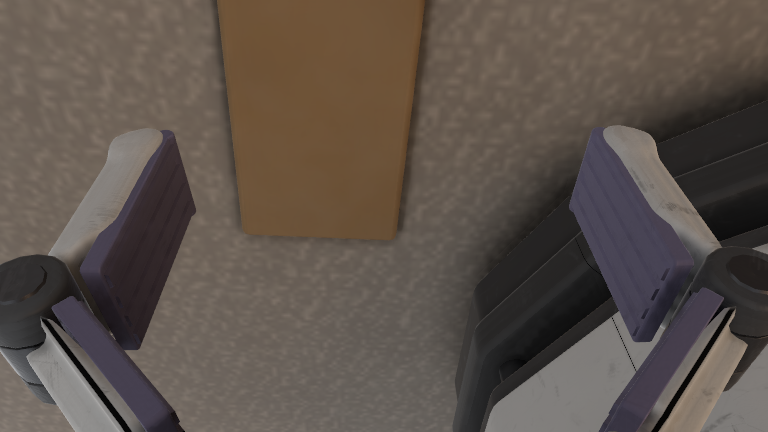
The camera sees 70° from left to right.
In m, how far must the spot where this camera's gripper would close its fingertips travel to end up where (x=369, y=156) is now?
0.28

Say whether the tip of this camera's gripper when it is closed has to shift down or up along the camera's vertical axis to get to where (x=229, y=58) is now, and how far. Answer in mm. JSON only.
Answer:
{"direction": "up", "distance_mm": 92}

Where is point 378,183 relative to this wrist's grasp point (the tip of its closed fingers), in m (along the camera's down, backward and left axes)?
(-0.013, -0.293, 0.004)

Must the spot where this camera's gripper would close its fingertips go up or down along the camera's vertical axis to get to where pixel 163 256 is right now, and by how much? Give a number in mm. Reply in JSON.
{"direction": "down", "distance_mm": 21}

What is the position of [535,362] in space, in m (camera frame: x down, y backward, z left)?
(0.097, -0.366, -0.101)

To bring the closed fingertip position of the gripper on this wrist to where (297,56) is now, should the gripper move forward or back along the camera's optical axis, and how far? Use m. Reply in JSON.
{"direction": "forward", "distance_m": 0.226}

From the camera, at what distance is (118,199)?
106mm

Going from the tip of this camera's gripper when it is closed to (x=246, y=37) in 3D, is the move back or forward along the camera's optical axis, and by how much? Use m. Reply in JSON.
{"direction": "forward", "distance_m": 0.217}

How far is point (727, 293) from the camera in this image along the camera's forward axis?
90 millimetres

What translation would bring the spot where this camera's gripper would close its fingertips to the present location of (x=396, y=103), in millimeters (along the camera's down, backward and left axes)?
(-67, -250, -9)

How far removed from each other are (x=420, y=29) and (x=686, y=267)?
291 mm

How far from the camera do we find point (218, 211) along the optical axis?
0.46 metres

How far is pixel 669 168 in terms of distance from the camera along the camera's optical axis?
366 mm

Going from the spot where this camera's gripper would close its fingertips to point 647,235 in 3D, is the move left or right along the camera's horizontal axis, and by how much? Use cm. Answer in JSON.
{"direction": "right", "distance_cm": 5.0}

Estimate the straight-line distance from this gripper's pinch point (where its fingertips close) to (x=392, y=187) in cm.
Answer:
29.6

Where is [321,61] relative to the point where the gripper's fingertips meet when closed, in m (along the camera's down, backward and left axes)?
(-0.090, -0.229, 0.041)

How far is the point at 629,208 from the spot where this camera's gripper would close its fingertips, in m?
0.06

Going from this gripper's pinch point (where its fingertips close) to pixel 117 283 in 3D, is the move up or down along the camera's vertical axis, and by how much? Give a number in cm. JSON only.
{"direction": "down", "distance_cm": 2.4}

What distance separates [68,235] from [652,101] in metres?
0.41

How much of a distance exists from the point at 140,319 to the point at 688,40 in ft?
1.30
